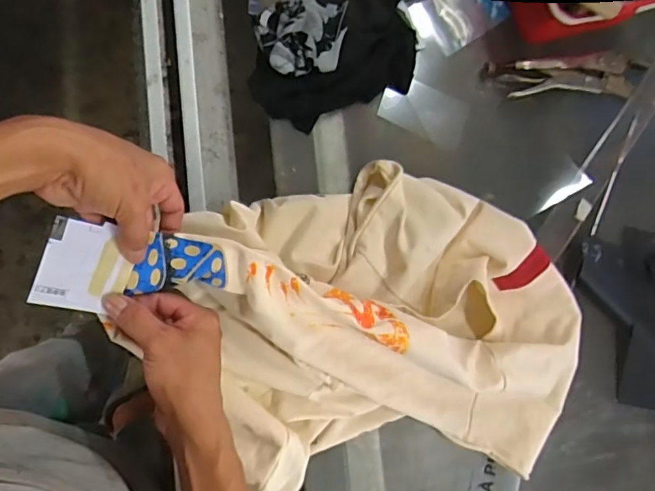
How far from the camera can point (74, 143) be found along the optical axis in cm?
34.4

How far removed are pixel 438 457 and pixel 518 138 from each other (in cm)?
37.3

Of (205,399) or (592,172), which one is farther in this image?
(592,172)

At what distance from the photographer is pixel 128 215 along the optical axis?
38.5cm

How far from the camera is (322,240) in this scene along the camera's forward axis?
55.8 centimetres

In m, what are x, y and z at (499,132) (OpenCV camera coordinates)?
(0.202, -0.133, 0.619)

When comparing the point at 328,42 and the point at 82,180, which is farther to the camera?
the point at 328,42

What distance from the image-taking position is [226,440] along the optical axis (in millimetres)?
392

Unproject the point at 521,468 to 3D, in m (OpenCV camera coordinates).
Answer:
(0.199, 0.229, 0.541)

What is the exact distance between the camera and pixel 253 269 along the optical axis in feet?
1.450

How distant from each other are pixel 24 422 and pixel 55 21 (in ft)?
3.460

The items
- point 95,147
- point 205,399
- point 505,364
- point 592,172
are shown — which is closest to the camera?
point 95,147

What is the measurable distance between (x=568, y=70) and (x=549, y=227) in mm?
188

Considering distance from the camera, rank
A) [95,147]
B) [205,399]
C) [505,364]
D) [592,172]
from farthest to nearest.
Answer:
1. [592,172]
2. [505,364]
3. [205,399]
4. [95,147]

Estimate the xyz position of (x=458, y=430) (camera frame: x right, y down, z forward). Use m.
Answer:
(0.139, 0.195, 0.556)

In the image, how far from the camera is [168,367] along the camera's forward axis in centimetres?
39.6

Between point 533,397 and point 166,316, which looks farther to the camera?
point 533,397

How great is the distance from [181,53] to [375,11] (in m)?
0.203

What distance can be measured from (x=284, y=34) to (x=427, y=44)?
0.563ft

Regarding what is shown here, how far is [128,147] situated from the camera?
0.381 metres

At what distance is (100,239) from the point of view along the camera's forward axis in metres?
0.415

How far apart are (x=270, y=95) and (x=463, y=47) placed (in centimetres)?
23.8

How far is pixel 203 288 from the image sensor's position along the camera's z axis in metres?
0.496
